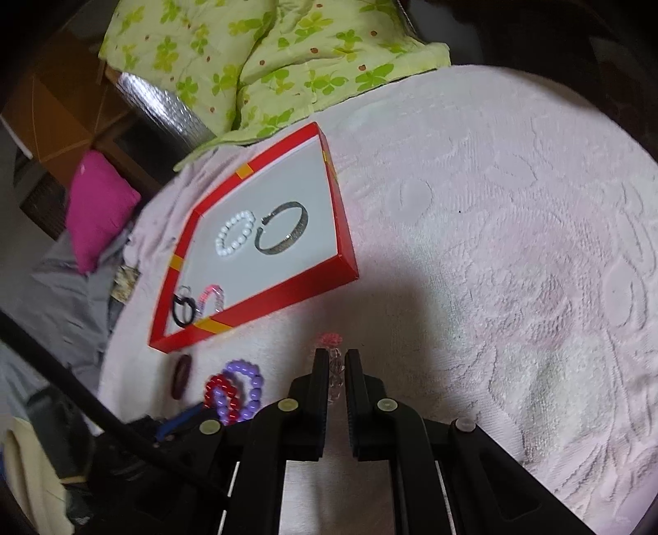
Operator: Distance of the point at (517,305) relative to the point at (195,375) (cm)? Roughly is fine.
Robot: 28
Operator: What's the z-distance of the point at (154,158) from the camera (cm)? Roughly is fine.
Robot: 73
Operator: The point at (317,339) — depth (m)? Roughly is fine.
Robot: 0.17
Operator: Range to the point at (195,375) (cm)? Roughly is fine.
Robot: 22
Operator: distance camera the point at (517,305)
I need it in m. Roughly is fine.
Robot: 0.12
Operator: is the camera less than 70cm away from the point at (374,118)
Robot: yes
